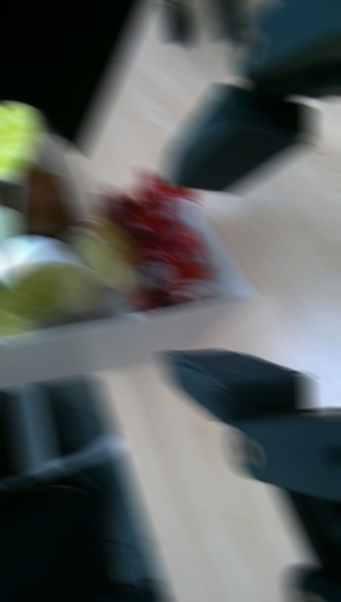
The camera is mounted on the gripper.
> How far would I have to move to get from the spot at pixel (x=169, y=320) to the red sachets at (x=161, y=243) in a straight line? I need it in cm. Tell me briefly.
Estimated: 6.7 cm.
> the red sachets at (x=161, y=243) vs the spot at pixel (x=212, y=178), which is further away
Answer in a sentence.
The red sachets at (x=161, y=243) are deeper.
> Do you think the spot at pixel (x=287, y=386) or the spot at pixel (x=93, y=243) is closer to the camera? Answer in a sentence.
It's the spot at pixel (x=287, y=386).
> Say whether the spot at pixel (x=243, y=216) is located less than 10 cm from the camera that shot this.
no
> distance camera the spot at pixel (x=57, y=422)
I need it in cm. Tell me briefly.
About 204.8 cm from the camera.
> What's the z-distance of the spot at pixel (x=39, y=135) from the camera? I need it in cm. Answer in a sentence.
It's 19.2 cm away.
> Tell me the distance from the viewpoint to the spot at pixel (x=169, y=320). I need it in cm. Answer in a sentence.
The depth is 27.1 cm.
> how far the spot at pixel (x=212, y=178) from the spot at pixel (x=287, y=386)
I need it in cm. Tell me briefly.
approx 6.4 cm
